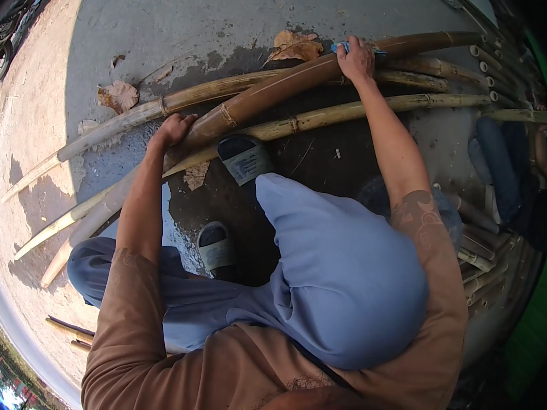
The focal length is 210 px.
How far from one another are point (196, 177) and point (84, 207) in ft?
1.613

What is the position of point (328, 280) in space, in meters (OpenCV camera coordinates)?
(0.041, 0.055, 0.144)

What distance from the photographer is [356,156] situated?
0.661 metres

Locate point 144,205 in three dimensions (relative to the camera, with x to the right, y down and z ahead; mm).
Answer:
(-233, 0, 331)

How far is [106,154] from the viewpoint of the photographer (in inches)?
22.36

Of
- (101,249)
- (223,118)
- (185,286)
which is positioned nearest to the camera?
(101,249)

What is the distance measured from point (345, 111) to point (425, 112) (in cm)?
43.8

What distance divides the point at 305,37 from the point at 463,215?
1.005m

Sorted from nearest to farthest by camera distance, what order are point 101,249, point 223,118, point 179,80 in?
point 101,249, point 223,118, point 179,80

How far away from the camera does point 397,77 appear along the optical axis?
54.4cm

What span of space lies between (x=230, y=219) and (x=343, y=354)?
570mm

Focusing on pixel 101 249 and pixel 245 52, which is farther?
pixel 245 52

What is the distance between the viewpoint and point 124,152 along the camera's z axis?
577 millimetres

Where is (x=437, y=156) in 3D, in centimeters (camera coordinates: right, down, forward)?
(74.1, -22.0, 71.4)

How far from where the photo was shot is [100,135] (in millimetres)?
504

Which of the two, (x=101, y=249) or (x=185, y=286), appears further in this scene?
(x=185, y=286)

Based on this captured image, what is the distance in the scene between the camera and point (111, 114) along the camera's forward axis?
1.777ft

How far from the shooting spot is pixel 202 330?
355mm

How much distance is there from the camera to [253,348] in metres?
0.226

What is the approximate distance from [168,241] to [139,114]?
430 mm

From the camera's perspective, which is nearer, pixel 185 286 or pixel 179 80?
pixel 185 286

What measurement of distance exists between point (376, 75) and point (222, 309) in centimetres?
77.7

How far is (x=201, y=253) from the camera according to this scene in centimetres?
63.5
